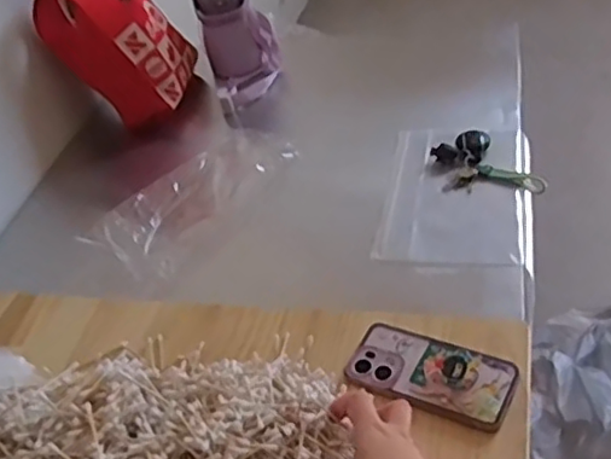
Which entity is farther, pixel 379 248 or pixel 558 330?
pixel 558 330

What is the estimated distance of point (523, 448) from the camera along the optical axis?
61.4 cm

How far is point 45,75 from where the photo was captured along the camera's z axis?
47.26 inches

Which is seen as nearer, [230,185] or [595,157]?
[230,185]

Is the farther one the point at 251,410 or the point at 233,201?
the point at 233,201

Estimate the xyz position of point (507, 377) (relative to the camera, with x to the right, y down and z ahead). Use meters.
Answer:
(0.193, 0.141, 0.654)

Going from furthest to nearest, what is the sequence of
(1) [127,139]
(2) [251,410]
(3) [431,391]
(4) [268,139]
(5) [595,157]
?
1. (5) [595,157]
2. (1) [127,139]
3. (4) [268,139]
4. (3) [431,391]
5. (2) [251,410]

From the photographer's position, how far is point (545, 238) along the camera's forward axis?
4.545ft

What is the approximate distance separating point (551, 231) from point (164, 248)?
0.800 meters

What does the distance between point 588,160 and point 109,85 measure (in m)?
1.029

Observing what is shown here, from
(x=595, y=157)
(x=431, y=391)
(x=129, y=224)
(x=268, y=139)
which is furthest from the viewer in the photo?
(x=595, y=157)

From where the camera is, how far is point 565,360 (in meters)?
1.066

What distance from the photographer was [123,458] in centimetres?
52.3

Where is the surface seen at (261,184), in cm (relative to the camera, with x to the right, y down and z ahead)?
(-6.6, -6.9, 106.8)

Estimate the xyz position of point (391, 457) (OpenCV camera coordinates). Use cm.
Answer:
(6.0, 15.9, 47.9)

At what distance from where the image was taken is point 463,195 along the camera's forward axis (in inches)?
37.55

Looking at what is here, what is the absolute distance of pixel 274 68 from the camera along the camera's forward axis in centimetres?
136.7

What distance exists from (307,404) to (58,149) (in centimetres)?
81.4

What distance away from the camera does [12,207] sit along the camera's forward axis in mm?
1096

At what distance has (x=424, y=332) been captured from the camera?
716 millimetres

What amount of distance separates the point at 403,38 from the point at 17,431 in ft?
6.130

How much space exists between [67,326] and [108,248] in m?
0.191

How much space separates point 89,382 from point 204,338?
0.193 m
